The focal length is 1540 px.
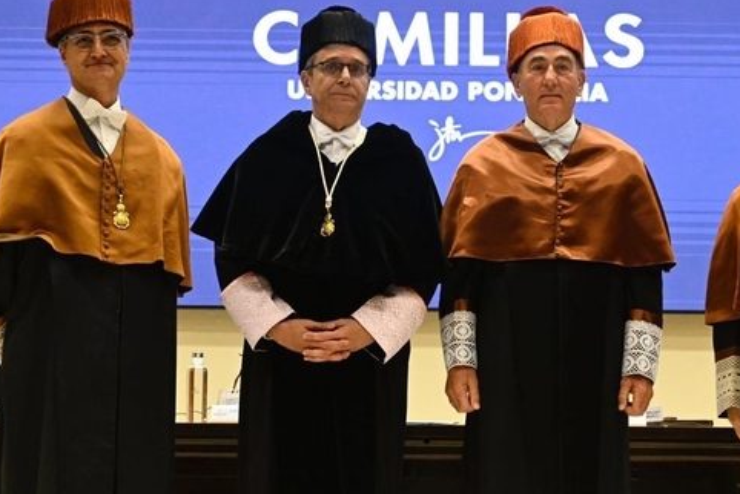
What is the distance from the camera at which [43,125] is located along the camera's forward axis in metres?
3.70

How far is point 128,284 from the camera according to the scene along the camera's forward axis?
12.0 feet

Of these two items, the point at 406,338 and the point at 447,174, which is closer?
the point at 406,338

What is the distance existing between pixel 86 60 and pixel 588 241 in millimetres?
1304

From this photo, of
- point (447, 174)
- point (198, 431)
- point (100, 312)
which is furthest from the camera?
point (447, 174)

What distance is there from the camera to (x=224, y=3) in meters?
7.64

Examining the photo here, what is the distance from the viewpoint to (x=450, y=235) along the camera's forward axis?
12.9ft

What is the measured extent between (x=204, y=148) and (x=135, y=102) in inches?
16.4

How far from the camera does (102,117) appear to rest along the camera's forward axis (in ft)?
12.3

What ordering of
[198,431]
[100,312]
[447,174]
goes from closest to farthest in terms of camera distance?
[100,312], [198,431], [447,174]

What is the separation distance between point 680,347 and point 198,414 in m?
2.64

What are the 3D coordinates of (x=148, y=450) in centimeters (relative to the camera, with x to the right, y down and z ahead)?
(-52, 47, 361)

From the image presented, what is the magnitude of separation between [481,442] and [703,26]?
4275mm

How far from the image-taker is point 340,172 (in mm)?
3835

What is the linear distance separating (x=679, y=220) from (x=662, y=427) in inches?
115

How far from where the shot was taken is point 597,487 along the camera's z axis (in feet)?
12.3

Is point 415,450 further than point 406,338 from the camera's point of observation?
Yes

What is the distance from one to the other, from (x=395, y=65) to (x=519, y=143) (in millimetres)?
3574

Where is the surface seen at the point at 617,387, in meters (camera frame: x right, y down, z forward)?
(0.62, 0.35, 3.80)

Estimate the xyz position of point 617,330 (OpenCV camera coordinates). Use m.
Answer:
(0.62, 0.21, 3.85)

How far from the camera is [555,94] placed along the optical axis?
3978 mm

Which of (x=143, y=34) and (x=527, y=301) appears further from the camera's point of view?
(x=143, y=34)

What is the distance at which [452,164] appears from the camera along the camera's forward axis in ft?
24.6
